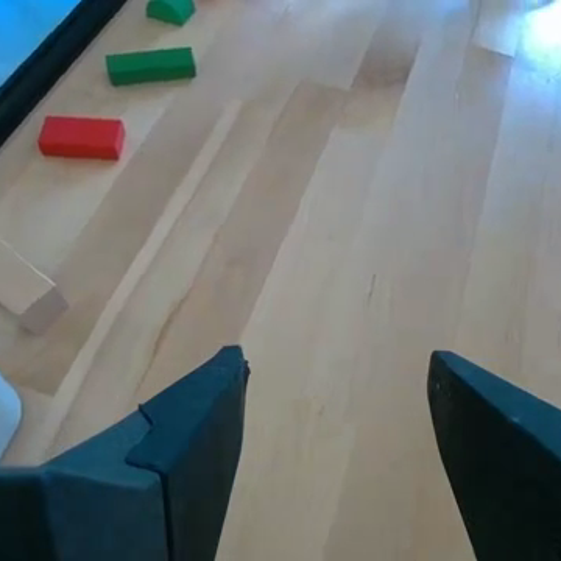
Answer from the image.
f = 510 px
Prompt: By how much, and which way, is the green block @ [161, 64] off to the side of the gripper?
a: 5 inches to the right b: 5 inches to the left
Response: b: 5 inches to the left

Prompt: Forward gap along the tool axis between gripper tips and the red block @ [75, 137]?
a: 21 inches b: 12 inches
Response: b: 12 inches

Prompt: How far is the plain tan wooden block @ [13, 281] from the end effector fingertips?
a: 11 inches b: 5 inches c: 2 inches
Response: a: 11 inches

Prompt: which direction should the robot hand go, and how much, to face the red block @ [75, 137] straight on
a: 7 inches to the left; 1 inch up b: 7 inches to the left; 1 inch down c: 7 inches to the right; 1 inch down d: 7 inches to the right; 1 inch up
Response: a: 7 inches to the left; 1 inch up

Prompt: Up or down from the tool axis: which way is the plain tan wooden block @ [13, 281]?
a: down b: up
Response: a: down

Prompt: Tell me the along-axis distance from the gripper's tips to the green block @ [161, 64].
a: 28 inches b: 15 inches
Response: b: 15 inches

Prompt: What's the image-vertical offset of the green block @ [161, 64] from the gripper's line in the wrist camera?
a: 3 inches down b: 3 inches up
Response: b: 3 inches up

